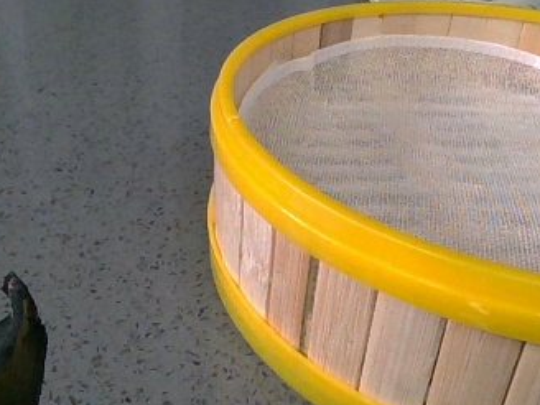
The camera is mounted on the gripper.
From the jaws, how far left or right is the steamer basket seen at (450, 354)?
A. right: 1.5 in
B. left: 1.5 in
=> A
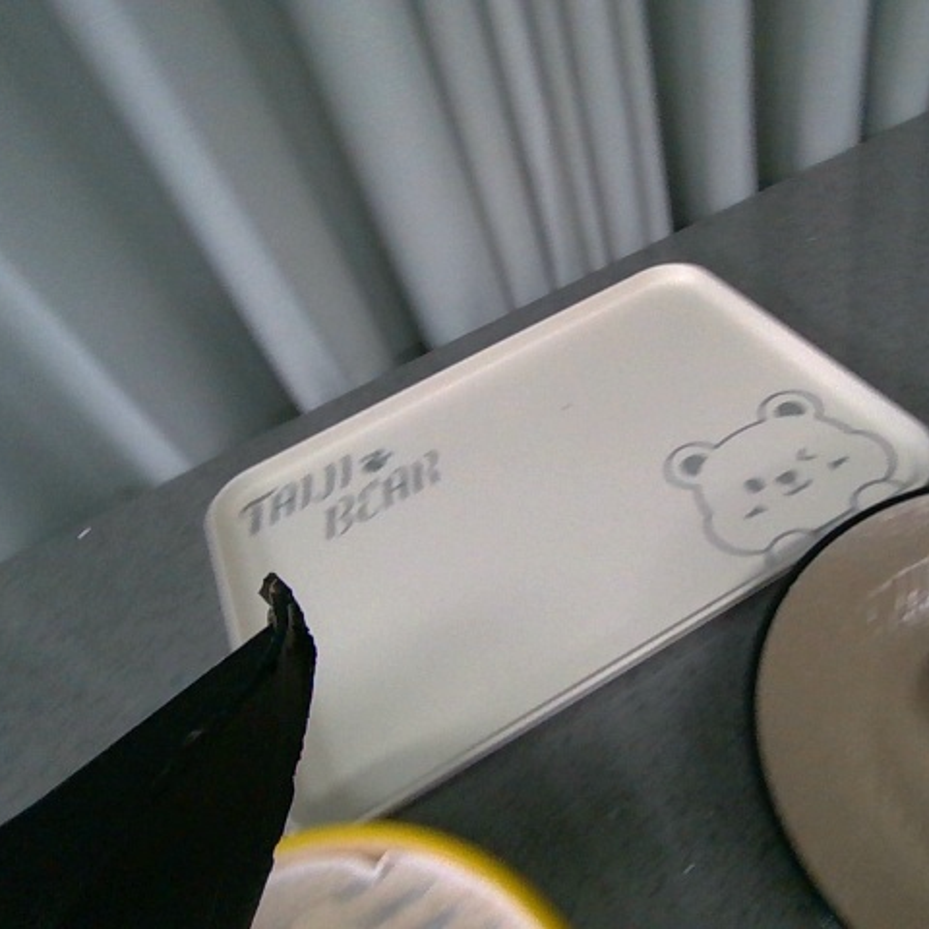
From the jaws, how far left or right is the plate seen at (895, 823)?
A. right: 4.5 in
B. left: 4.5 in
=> A
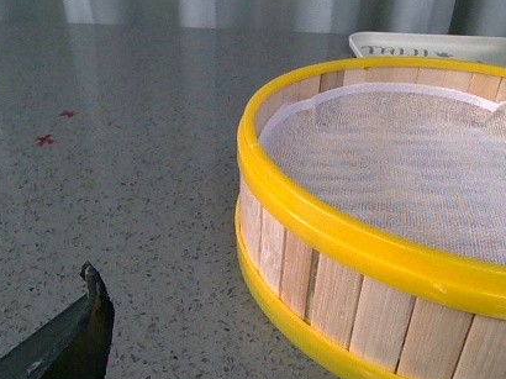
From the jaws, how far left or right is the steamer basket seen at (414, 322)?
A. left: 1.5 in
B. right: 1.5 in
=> B
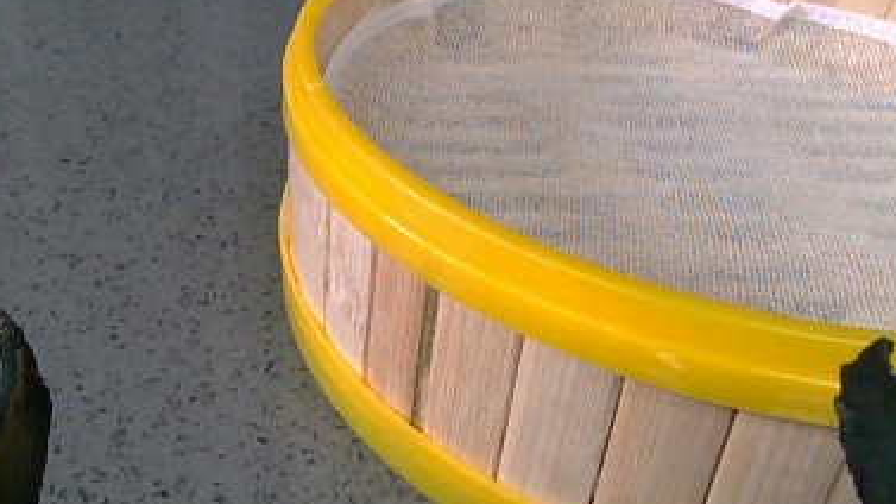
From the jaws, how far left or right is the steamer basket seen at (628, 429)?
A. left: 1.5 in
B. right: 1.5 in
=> B
